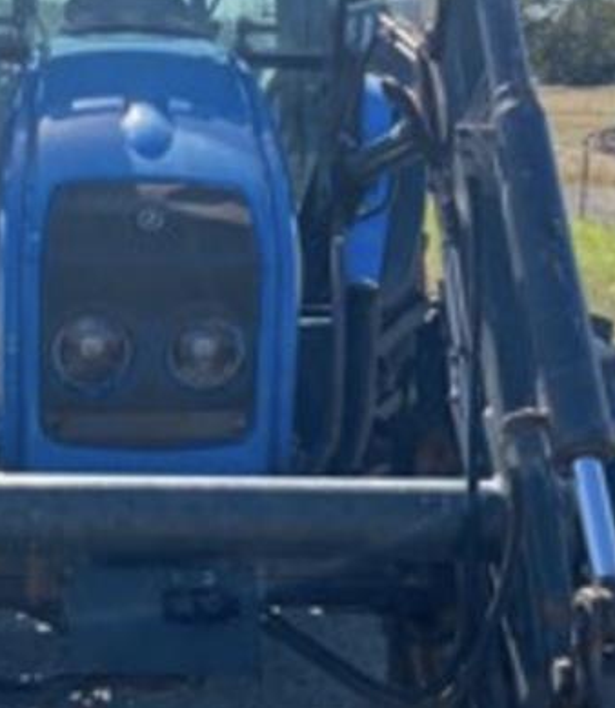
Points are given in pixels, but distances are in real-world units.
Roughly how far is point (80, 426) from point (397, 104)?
1277mm

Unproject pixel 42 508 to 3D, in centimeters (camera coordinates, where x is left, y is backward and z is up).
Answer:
(53, -319, -31)

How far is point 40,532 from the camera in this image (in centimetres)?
319

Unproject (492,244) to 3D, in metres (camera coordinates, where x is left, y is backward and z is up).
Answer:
(-0.42, -3.72, 0.25)

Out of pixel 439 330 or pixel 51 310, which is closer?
pixel 51 310

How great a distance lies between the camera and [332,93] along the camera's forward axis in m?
4.43

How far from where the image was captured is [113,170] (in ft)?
11.5

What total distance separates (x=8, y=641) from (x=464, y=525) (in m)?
2.29

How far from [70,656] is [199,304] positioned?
2.61 feet

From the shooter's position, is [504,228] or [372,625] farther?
[372,625]

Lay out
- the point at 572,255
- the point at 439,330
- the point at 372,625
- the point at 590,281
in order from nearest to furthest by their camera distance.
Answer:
the point at 572,255
the point at 439,330
the point at 372,625
the point at 590,281

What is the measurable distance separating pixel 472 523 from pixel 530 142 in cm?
84

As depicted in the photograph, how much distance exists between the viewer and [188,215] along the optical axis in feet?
11.4

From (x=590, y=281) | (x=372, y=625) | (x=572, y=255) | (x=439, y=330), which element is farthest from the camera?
(x=590, y=281)

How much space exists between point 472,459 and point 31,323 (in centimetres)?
101

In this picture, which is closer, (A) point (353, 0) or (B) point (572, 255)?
(B) point (572, 255)

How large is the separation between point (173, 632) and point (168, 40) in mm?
1674

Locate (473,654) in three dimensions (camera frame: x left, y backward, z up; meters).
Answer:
(-0.34, -3.35, -0.61)

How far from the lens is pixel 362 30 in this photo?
461 cm

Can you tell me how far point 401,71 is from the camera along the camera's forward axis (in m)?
4.55

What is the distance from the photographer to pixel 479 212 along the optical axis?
3.76 metres

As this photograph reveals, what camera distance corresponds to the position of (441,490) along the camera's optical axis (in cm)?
337

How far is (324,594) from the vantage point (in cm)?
357
